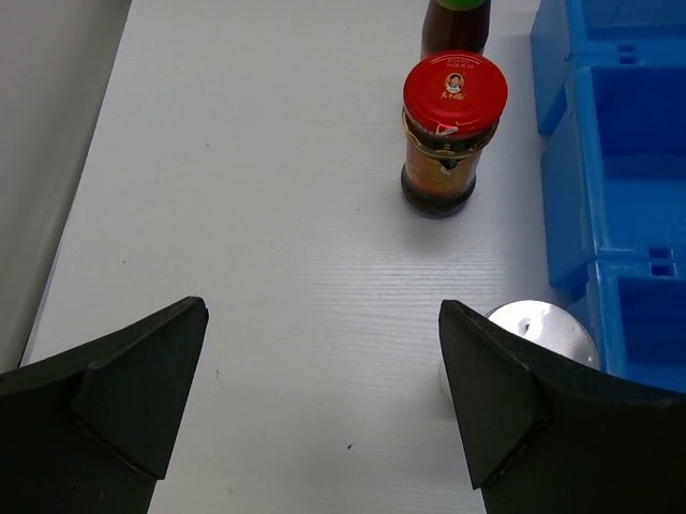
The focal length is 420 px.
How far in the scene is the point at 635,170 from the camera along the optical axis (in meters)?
0.373

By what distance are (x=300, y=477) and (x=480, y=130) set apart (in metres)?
0.290

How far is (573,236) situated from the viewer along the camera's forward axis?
29.2cm

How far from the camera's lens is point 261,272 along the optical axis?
1.285 ft

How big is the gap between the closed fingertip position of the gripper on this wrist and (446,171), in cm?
19.6

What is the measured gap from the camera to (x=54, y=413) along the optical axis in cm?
7.1

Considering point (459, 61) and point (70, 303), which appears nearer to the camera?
point (459, 61)

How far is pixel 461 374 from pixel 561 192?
0.855 feet

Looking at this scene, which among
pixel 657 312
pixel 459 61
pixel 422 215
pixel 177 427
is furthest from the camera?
pixel 422 215

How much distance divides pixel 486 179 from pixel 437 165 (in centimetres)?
11.1

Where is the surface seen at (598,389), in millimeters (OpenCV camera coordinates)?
(44, 22, 70)

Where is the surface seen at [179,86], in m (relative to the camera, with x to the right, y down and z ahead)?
(-0.177, -0.200, 0.477)

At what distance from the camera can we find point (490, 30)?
0.446 meters

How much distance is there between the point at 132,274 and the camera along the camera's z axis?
0.410 metres

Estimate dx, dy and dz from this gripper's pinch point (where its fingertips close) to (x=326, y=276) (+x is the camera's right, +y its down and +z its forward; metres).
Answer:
(-0.002, -0.002, 0.233)

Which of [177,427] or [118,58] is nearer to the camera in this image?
[177,427]

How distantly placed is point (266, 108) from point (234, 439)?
0.329 meters

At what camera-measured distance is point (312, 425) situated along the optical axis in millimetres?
344

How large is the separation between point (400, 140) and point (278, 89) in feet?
0.489

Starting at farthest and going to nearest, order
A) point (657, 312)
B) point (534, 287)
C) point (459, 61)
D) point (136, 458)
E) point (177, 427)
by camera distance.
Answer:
point (534, 287) > point (657, 312) > point (459, 61) > point (177, 427) > point (136, 458)

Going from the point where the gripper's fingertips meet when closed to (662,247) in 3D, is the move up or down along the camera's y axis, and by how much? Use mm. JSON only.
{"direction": "up", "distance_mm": 24}

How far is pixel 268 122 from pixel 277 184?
7.6 cm

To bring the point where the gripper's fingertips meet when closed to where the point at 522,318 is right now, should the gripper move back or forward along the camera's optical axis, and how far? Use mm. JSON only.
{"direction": "forward", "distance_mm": 57}

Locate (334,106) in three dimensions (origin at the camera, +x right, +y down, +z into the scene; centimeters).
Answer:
(0.0, -16.2, 44.0)

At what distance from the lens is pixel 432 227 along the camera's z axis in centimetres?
38.4

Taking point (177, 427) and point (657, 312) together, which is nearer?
point (177, 427)

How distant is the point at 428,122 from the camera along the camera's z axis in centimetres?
26.5
